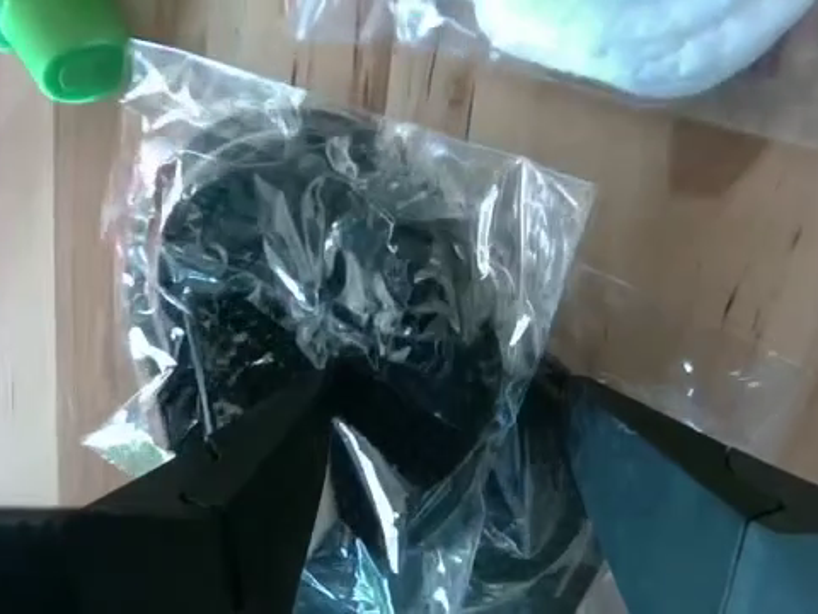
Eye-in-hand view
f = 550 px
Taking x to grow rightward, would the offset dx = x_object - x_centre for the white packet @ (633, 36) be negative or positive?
Positive.
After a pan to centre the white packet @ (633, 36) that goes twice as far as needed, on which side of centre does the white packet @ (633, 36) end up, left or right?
Left.
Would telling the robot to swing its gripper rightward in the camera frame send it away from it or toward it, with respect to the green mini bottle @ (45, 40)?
Away from it.
